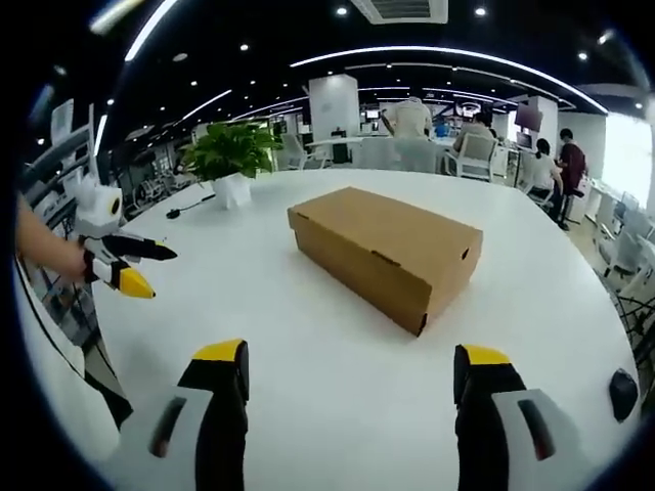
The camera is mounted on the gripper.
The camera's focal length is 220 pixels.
> I'm wondering how far the spot at x=513, y=297 is from the spot at x=441, y=223.
(1) 36 cm (2) 18 cm
(2) 18 cm
> Which is closer to where the photo was taken from, the spot at x=377, y=343 or the spot at x=221, y=134?
(1) the spot at x=221, y=134 (2) the spot at x=377, y=343
(2) the spot at x=377, y=343
> Which is farther from the spot the photo was taken from, the spot at x=236, y=408 or the spot at x=375, y=336?
(1) the spot at x=236, y=408 (2) the spot at x=375, y=336
(2) the spot at x=375, y=336
